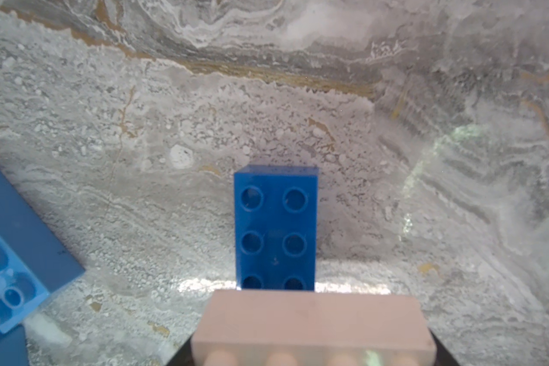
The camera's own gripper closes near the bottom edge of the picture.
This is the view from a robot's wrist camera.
Is the dark blue brick at (276, 228) located at the right of the gripper, in this picture?

no

the white brick at (313, 323) relative to the jaws, all three axes please
Roughly is fine.

right by 0 centimeters, up by 2 centimeters, back by 1 centimeter

Suppose you drive the end effector forward by 5 centimeters. Would you still come up short of the dark blue brick at (276, 228)?

no

